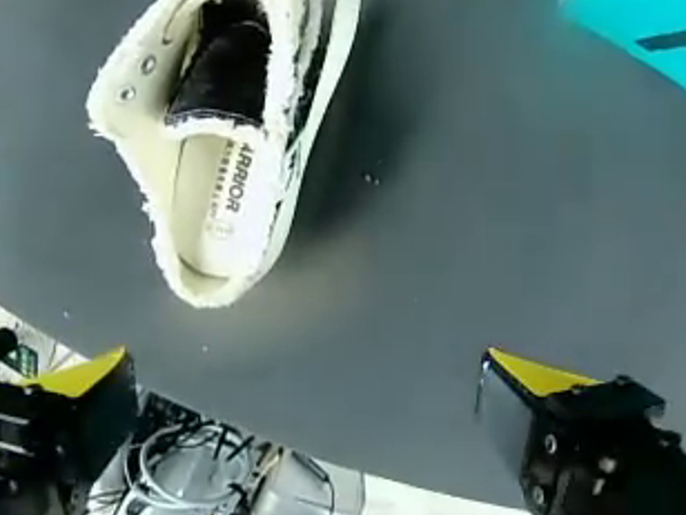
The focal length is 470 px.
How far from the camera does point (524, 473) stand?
8.6 cm

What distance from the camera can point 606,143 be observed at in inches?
10.69

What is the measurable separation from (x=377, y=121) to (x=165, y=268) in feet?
0.510

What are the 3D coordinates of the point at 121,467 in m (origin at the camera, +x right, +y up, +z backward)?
(-0.540, -0.546, -1.005)

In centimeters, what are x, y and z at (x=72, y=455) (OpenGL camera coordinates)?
(-5.1, -4.0, -7.4)

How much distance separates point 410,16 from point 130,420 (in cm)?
25.9

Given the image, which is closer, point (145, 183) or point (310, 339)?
point (145, 183)

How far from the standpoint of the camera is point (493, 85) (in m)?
0.266

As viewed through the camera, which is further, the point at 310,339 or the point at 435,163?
the point at 310,339

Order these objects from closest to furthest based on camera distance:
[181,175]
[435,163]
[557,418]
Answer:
[557,418] → [181,175] → [435,163]

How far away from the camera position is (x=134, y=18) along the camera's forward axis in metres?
0.262

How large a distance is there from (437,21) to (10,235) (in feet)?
1.197

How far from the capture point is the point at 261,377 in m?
0.338

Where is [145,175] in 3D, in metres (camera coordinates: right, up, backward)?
(-0.103, 0.042, -0.228)

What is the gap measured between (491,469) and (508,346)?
12.3 cm

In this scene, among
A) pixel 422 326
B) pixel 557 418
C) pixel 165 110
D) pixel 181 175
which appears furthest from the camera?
pixel 422 326

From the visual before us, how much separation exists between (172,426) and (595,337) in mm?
1025

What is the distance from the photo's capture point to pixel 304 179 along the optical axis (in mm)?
291

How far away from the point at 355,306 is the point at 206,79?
179mm

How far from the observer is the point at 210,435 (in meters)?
1.093

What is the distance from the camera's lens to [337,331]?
1.057 feet

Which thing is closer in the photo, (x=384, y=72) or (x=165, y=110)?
(x=165, y=110)

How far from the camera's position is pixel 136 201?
30.2 cm
